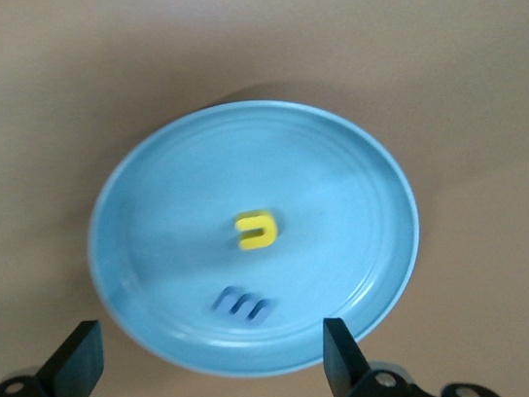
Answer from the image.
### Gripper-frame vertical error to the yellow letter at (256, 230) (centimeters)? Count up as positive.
2.3

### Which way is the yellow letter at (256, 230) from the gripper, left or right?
right

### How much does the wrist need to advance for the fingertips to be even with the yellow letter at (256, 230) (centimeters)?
8.0

